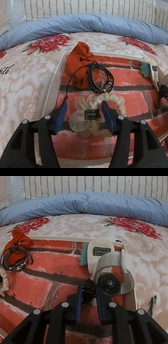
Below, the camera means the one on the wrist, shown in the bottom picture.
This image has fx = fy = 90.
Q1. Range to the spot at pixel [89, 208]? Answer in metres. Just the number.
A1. 0.50

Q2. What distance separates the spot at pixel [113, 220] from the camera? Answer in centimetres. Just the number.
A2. 45

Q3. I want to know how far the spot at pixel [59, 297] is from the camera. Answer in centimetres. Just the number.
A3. 14

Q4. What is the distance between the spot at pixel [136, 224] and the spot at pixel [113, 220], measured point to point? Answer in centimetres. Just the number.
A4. 12

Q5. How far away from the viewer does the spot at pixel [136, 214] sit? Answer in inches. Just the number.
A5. 18

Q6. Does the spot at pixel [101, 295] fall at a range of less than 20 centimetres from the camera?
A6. yep

